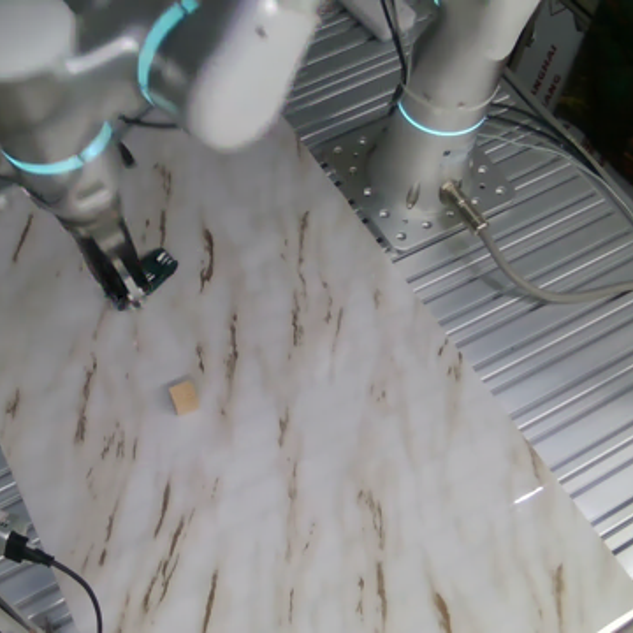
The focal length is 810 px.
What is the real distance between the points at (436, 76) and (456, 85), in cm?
2.7
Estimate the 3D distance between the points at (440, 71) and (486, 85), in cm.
6.6
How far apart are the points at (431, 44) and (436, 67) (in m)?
0.028
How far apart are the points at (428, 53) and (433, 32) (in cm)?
2.6
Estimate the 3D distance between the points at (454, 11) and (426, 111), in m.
0.158
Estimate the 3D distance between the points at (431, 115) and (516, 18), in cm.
17.5
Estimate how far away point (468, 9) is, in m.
0.915
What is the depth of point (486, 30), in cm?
92.7
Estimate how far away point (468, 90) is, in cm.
102.3
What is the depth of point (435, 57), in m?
1.001
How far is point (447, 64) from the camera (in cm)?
99.6
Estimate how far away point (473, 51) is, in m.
0.967
